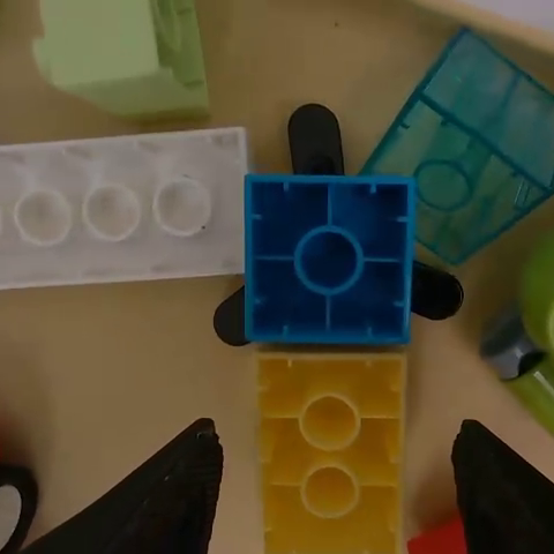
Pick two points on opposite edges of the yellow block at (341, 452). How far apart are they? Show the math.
Real size ~ 3.0 cm
Edges: (260, 452), (401, 452)
Size in pixels = 401 - 260 = 141 px
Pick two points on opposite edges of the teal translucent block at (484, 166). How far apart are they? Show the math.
Real size ~ 3.2 cm
Edges: (404, 104), (536, 207)
Size in pixels = sqrt((536 - 404)**2 + (207 - 104)**2) = 167 px
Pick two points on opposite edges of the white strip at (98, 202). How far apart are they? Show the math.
Real size ~ 3.2 cm
Edges: (94, 140), (105, 282)
Size in pixels = sqrt((105 - 94)**2 + (282 - 140)**2) = 142 px
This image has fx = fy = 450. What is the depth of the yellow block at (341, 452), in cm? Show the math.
Distance from the camera = focal length * real size / size in pixels = 450 * 3.0 / 141 = 9.6 cm
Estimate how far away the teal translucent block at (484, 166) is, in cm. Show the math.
Distance from the camera = focal length * real size / size in pixels = 450 * 3.2 / 167 = 8.6 cm
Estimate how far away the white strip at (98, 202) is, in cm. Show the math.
Distance from the camera = focal length * real size / size in pixels = 450 * 3.2 / 142 = 10.1 cm
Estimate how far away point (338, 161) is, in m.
0.104
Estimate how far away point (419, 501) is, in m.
0.122
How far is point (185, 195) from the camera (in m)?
0.100
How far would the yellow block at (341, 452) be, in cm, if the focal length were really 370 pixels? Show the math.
Distance from the camera = focal length * real size / size in pixels = 370 * 3.0 / 141 = 7.9 cm
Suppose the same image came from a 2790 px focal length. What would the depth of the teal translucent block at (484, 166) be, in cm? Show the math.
Distance from the camera = focal length * real size / size in pixels = 2790 * 3.2 / 167 = 53.5 cm
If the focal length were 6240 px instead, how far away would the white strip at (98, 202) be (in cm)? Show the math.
Distance from the camera = focal length * real size / size in pixels = 6240 * 3.2 / 142 = 140.6 cm
